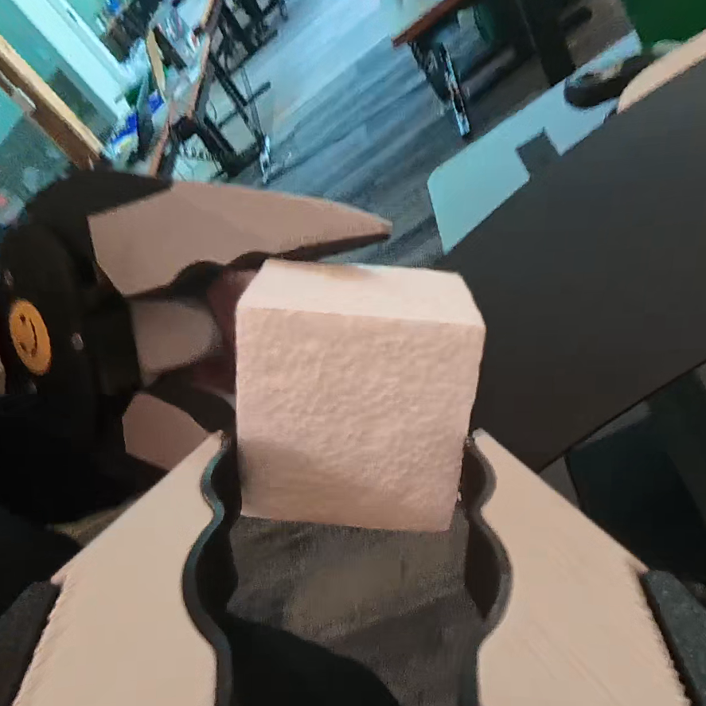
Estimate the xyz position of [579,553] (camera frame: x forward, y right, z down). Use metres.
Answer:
(0.093, 0.034, 0.031)

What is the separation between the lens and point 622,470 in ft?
1.837

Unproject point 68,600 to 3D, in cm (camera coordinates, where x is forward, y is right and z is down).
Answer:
(8.2, -3.9, 3.4)

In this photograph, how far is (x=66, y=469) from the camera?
15.48 inches

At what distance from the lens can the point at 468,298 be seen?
5.67 inches

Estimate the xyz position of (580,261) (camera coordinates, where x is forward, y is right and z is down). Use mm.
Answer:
(489, 164, -59)

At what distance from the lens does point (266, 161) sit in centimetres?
452.8

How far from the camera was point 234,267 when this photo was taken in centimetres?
18.4

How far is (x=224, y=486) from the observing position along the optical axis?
11.9cm

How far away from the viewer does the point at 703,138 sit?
1.628 feet

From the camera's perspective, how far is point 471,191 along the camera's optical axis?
1.062m

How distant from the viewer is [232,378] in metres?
0.241
